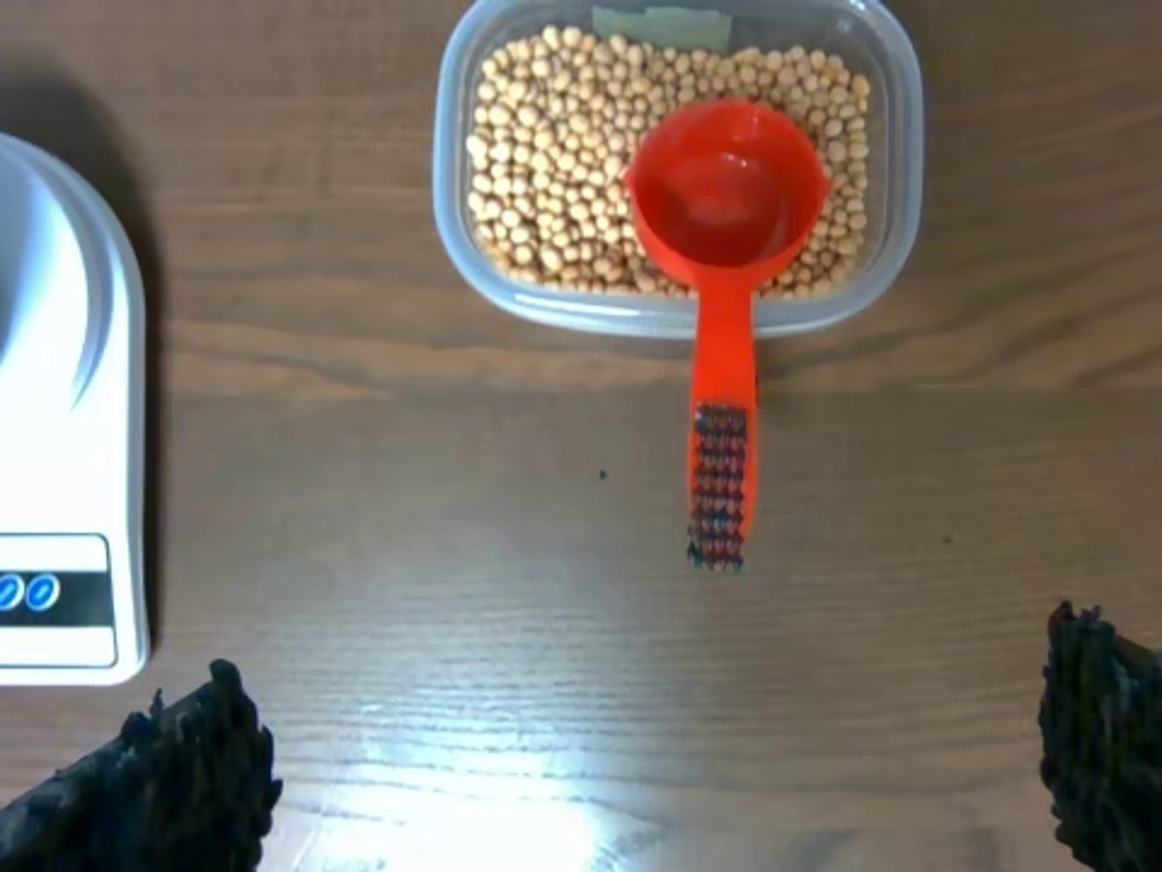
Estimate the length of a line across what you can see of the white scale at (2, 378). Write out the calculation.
Physical span ≈ 21.5 cm
Edges: (2, 136), (2, 684)
Apparent span = 684 - 136 = 548 px
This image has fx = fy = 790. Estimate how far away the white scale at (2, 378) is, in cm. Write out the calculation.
Distance from the camera = focal length × physical span / apparent span = 790 × 21.5 / 548 = 31.0 cm
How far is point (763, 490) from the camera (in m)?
0.325
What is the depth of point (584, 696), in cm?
32.4
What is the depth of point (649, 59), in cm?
27.9
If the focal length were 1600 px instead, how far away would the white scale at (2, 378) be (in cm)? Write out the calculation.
Distance from the camera = focal length × physical span / apparent span = 1600 × 21.5 / 548 = 62.8 cm
